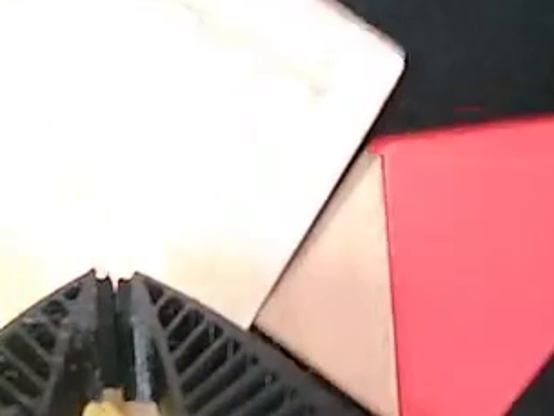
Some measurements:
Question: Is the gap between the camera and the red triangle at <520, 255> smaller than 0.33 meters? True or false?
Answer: true

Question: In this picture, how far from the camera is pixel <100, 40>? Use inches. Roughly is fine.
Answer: 5 inches

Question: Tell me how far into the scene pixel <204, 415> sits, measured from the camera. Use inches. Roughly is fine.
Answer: 4 inches

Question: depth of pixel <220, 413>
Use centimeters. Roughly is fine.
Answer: 10 centimeters

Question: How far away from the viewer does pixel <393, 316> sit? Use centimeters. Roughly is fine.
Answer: 15 centimeters

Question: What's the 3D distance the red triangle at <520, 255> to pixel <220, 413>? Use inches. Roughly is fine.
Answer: 3 inches

